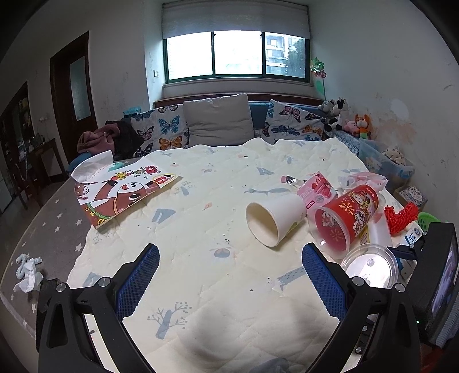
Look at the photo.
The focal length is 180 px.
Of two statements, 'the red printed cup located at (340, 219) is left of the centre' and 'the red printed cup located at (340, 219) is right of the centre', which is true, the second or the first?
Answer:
the second
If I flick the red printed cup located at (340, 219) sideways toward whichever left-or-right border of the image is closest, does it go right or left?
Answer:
right
